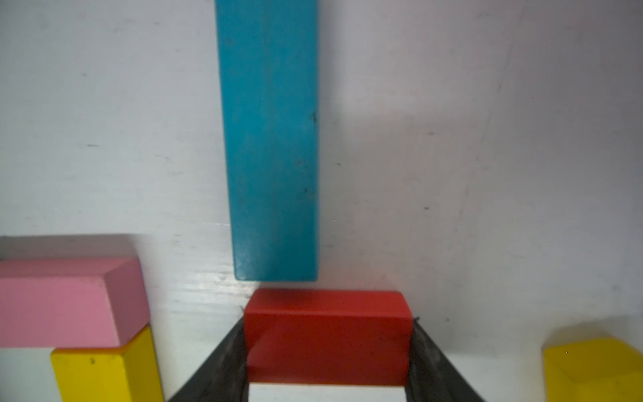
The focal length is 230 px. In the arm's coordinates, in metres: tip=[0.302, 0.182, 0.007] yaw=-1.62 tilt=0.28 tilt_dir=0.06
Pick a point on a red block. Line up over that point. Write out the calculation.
Red block: at (327, 333)
Spot straight below the gripper: (321, 329)
Offset right in the picture ≈ 0.002 m
Offset up in the picture ≈ 0.012 m
Picture right, in the arm's axes = (cos(yaw), sin(yaw)) = (cos(-1.62), sin(-1.62)) = (-0.049, -0.999)
Picture up, in the arm's axes = (-sin(yaw), cos(yaw)) = (0.999, -0.049)
Move = offset right · picture right + offset up · picture up = 0.002 · (-0.049, -0.999) + 0.012 · (0.999, -0.049) = (0.012, -0.003) m
Target = tip + move = (0.302, 0.182) + (0.012, -0.003) = (0.314, 0.179) m
Length of the move = √(0.012² + (-0.003)²) = 0.012 m
Lined up before the move (within 0.02 m)? 0.012 < 0.02, so yes
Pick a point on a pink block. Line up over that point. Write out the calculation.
Pink block: at (62, 303)
Spot straight below the gripper: (321, 329)
Offset right in the picture ≈ -0.093 m
Offset up in the picture ≈ 0.017 m
Picture right, in the arm's axes = (cos(yaw), sin(yaw)) = (cos(-1.62), sin(-1.62)) = (-0.049, -0.999)
Picture up, in the arm's axes = (-sin(yaw), cos(yaw)) = (0.999, -0.049)
Move = offset right · picture right + offset up · picture up = -0.093 · (-0.049, -0.999) + 0.017 · (0.999, -0.049) = (0.022, 0.092) m
Target = tip + move = (0.302, 0.182) + (0.022, 0.092) = (0.324, 0.274) m
Length of the move = √(0.022² + 0.092²) = 0.095 m
Lined up before the move (within 0.02 m)? 0.095 ≥ 0.02, so no
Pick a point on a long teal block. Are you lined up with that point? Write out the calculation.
Long teal block: at (271, 139)
Spot straight below the gripper: (321, 329)
Offset right in the picture ≈ -0.016 m
Offset up in the picture ≈ 0.071 m
Picture right, in the arm's axes = (cos(yaw), sin(yaw)) = (cos(-1.62), sin(-1.62)) = (-0.049, -0.999)
Picture up, in the arm's axes = (-sin(yaw), cos(yaw)) = (0.999, -0.049)
Move = offset right · picture right + offset up · picture up = -0.016 · (-0.049, -0.999) + 0.071 · (0.999, -0.049) = (0.072, 0.013) m
Target = tip + move = (0.302, 0.182) + (0.072, 0.013) = (0.374, 0.195) m
Length of the move = √(0.072² + 0.013²) = 0.073 m
Lined up (within 0.02 m)? 0.073 ≥ 0.02, so no
